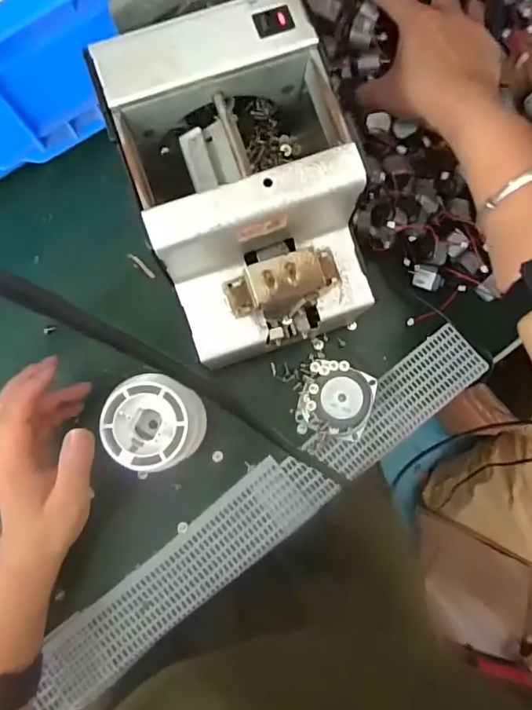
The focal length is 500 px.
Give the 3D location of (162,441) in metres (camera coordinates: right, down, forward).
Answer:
(-0.065, 0.054, 0.315)

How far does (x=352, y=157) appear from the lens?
268 mm

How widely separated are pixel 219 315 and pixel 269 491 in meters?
0.149

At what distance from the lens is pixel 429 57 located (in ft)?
1.084

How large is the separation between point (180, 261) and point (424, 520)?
864 mm

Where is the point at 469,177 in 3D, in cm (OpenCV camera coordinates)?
(13.2, -11.4, 32.4)

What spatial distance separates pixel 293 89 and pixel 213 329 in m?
0.157

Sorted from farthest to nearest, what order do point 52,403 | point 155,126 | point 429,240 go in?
point 429,240 > point 52,403 > point 155,126

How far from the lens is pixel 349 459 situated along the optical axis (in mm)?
389

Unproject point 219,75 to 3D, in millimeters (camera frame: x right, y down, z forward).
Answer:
(-26, -155, 279)

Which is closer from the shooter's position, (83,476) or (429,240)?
(83,476)

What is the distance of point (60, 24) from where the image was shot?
30.1cm

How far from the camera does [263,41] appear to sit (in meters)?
0.277

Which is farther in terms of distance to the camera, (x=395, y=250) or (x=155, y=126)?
(x=395, y=250)

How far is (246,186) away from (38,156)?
0.214m

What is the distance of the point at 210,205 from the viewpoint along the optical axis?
26.8 cm

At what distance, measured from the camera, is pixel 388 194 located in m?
0.389

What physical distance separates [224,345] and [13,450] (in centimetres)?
14.2

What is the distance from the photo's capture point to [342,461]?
38.9cm

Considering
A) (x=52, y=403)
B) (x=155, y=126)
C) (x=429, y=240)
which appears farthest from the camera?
(x=429, y=240)

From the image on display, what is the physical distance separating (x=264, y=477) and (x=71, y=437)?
15.3cm

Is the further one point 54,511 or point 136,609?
point 136,609

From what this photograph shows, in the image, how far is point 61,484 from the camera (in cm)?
30.5
